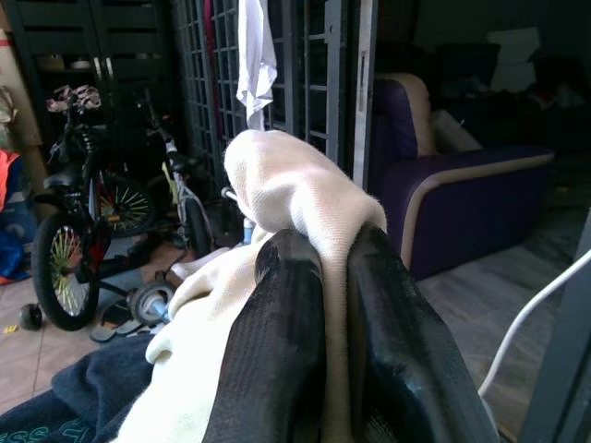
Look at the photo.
A string stretched from the surface at (x=54, y=220) to the surface at (x=334, y=349) would measure 145 cm.
Of the two, the surface at (x=97, y=412) and the surface at (x=54, y=220), the one nearest the camera is the surface at (x=97, y=412).
In this image, the surface at (x=330, y=33) is behind the surface at (x=334, y=349) by roughly 93 cm.
When the surface at (x=325, y=50) and the surface at (x=550, y=382) are compared by distance to the camera, the closer is the surface at (x=550, y=382).
